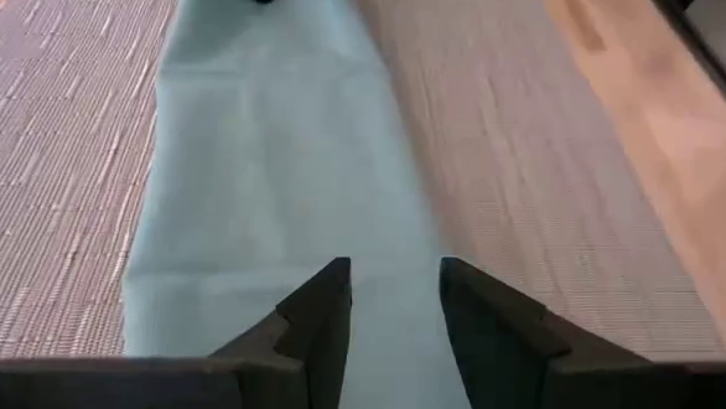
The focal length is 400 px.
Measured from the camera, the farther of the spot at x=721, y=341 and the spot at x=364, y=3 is the spot at x=364, y=3.
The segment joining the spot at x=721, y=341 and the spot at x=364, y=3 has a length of 27.9 cm.
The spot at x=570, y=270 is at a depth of 18.0 cm.
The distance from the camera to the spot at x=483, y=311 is 7.7 cm.
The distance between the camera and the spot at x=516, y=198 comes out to 20.0 cm.
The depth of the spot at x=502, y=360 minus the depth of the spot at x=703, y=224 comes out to -13.1 cm.
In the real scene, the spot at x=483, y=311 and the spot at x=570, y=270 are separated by 12.5 cm, point to point.
